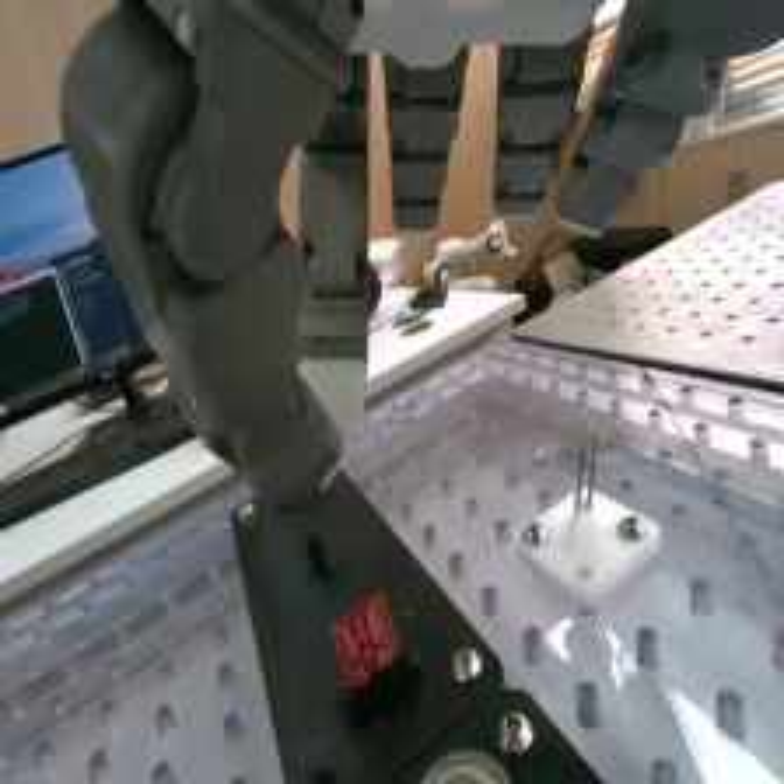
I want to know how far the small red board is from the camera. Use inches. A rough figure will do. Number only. 6
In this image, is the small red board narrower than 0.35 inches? no
